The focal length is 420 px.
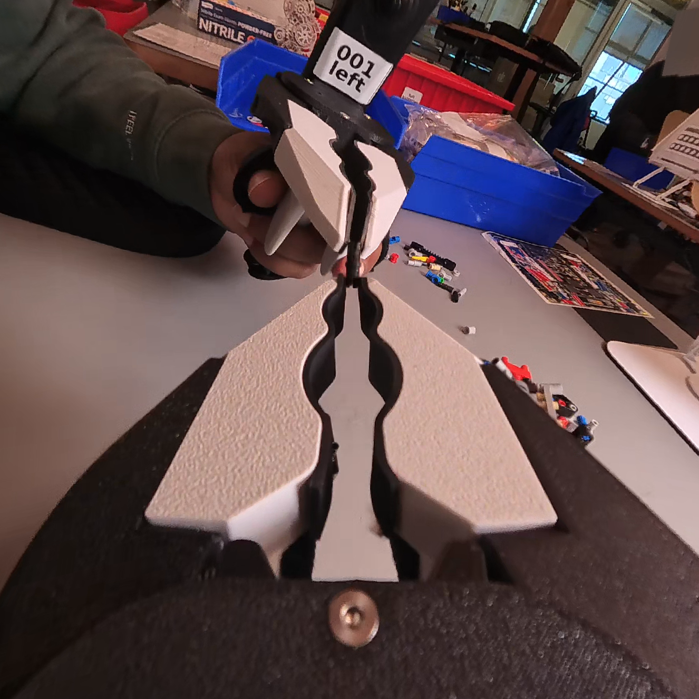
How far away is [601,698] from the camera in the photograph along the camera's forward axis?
0.046m

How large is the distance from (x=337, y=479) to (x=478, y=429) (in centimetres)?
15.6

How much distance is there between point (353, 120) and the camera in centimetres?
22.4

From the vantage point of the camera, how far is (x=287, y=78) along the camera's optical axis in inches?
8.37

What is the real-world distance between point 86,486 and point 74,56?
0.366 m

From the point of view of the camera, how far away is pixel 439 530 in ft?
0.229

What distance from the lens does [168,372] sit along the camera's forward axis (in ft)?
0.782

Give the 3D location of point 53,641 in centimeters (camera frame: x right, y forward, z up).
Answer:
(-3.5, 5.4, -3.5)

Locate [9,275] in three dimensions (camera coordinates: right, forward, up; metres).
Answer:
(-0.201, 0.253, 0.045)

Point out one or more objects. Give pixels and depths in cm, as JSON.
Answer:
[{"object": "sticker sheet", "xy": [562, 274], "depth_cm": 58.0}]

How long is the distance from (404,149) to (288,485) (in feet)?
1.989

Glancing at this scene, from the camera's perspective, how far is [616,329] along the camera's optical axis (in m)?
0.493

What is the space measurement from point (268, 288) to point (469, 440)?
0.893 ft

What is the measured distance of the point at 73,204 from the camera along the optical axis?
295 mm

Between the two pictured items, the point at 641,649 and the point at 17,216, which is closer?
the point at 641,649

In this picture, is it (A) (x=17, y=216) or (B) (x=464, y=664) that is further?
(A) (x=17, y=216)

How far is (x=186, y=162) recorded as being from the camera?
0.280 meters
